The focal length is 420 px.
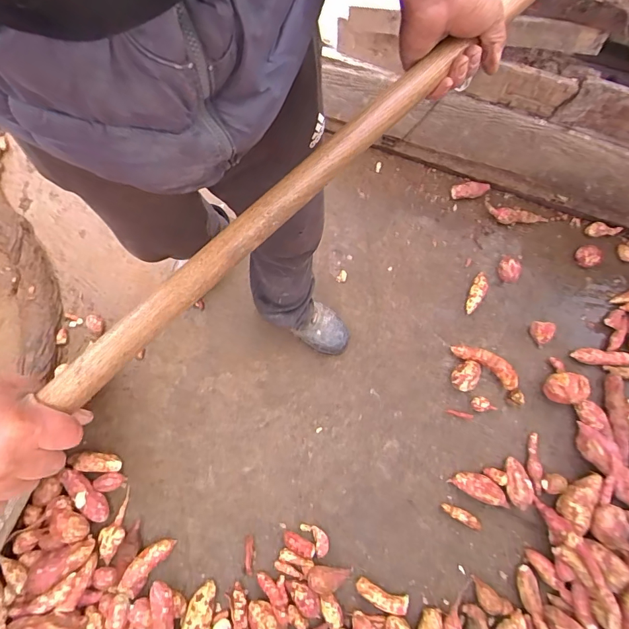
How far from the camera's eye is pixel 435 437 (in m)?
1.201

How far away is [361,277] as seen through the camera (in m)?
1.274

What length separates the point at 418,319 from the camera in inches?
49.40

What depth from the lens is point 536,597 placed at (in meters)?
1.097

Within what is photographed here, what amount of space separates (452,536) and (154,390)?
0.940 meters

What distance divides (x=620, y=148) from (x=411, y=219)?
564mm

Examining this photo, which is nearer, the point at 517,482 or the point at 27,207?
the point at 517,482

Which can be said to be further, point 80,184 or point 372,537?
point 372,537

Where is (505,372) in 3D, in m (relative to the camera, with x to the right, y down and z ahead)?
(0.532, 0.163, 1.160)

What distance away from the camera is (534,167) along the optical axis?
120.9 cm

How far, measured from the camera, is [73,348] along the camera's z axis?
1.232m

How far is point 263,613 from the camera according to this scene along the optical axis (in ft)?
3.378

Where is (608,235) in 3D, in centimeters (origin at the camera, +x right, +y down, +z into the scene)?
(91.0, -24.5, 129.2)

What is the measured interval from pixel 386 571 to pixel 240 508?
429mm

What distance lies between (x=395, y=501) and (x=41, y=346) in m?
1.097

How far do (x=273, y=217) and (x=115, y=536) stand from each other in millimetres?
1087

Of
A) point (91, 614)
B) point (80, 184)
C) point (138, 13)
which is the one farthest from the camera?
point (91, 614)

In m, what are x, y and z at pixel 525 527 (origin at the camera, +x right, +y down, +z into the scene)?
(0.566, 0.571, 1.118)

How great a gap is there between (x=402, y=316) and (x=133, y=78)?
1054 millimetres

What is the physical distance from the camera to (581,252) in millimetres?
1299

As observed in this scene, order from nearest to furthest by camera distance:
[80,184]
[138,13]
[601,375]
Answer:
[138,13] < [80,184] < [601,375]

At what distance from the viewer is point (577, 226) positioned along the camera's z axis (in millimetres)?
1318
